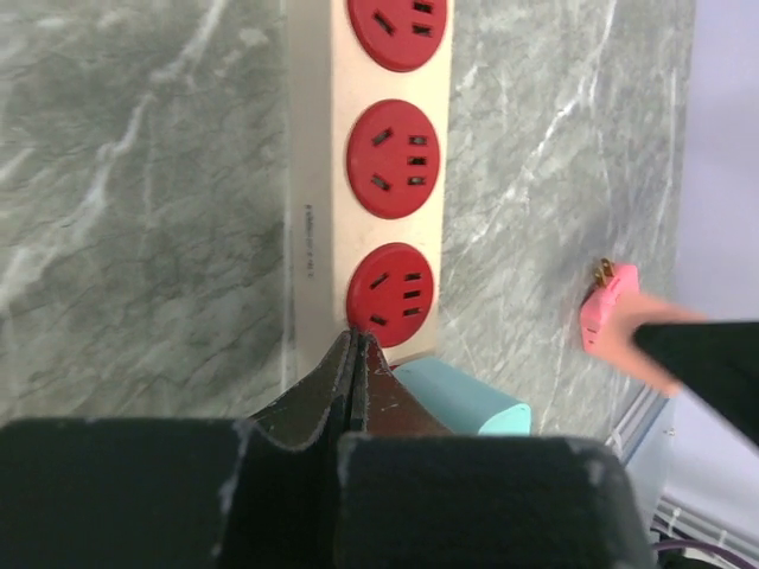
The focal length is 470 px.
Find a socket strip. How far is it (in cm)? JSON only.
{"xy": [338, 82], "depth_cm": 12.9}
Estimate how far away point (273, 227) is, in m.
0.158
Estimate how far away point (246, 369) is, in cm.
16.3
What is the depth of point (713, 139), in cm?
42.0
